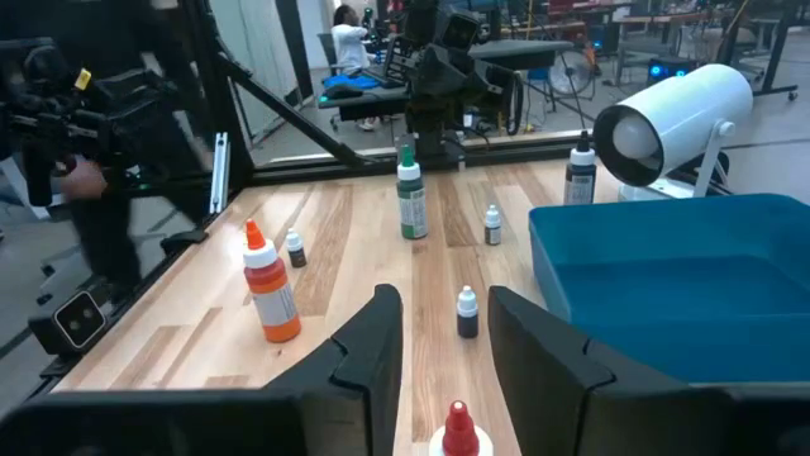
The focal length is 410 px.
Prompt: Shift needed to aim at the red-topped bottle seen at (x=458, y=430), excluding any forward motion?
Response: right by 1.0 cm and down by 7.4 cm

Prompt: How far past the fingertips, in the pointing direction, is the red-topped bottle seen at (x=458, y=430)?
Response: 2.7 cm

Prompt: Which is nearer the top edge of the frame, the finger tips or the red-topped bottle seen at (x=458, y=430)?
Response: the finger tips

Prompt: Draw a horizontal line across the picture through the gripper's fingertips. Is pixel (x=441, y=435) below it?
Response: yes

